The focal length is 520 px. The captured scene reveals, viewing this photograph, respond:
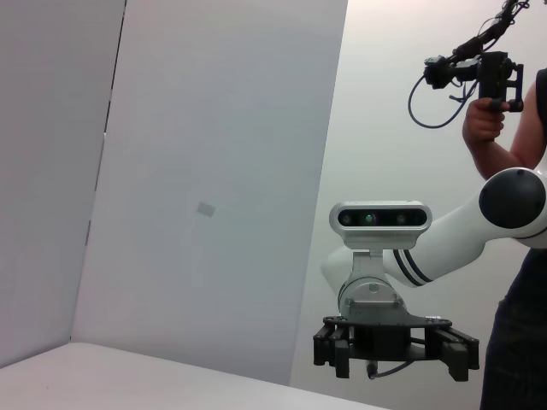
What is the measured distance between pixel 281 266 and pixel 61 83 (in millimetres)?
474

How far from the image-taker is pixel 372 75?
1717 millimetres

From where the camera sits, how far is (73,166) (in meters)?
0.85

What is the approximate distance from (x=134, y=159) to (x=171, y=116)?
101mm

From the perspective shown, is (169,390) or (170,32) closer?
(169,390)

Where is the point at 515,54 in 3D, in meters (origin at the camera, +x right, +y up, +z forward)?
(0.787, 0.488, 1.671)

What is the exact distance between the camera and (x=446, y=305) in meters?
1.69

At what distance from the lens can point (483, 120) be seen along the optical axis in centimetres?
86.5

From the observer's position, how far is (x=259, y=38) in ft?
3.11

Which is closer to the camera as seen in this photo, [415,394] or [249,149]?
[249,149]

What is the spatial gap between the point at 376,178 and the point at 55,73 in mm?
1151

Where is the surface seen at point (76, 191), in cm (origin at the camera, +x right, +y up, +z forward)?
(-31.8, 2.6, 87.2)

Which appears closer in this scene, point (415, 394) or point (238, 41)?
point (238, 41)

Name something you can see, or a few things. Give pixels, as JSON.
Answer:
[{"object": "standing person", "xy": [531, 130]}]

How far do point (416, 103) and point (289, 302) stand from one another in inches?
39.90

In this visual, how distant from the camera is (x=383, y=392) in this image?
1.72 metres

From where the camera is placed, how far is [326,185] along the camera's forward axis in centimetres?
171.2

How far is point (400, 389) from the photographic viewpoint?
1.72m
